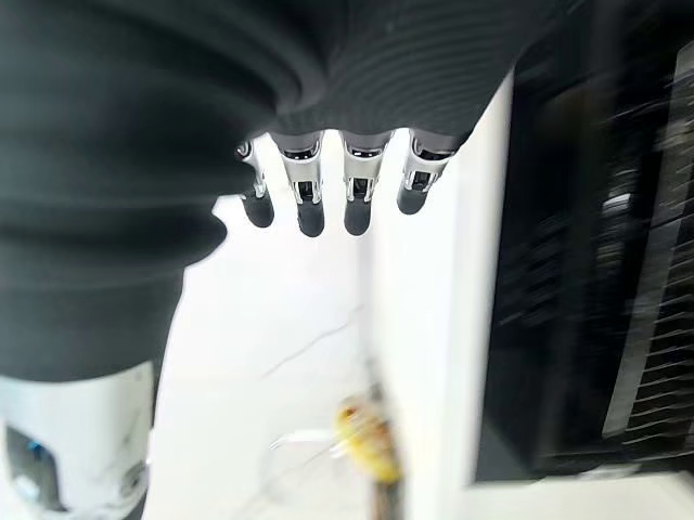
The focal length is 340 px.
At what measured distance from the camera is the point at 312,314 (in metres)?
0.868

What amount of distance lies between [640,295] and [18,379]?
466mm

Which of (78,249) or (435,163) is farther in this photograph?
(435,163)

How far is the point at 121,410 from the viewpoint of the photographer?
0.256ft

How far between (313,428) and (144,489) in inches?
37.86

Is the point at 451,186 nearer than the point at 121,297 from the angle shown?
No

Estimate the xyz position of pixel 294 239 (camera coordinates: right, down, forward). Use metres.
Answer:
(-0.090, -0.090, 0.802)

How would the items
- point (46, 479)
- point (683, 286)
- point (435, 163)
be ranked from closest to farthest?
point (46, 479) < point (435, 163) < point (683, 286)

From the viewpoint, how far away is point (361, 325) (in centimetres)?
77.1

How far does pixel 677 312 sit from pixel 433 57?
1.499ft

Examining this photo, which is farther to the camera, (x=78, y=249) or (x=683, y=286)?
(x=683, y=286)

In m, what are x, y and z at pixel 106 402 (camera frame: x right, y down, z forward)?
(-0.049, 0.027, 0.073)

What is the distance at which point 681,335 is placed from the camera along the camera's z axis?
1.189ft

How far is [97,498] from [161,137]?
0.095 m

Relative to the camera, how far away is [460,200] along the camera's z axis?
9.87 inches

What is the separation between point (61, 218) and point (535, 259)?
35.2 cm

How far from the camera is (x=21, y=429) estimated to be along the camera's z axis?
0.231 feet

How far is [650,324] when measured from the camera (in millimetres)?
357

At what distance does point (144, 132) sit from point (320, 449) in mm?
1101

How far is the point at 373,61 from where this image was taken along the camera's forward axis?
2.58 inches

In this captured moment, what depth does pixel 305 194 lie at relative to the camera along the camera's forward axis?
144 mm

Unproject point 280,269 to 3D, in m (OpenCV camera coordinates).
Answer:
(-0.127, -0.021, 0.823)

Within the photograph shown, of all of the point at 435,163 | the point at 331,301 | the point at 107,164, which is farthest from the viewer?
the point at 331,301
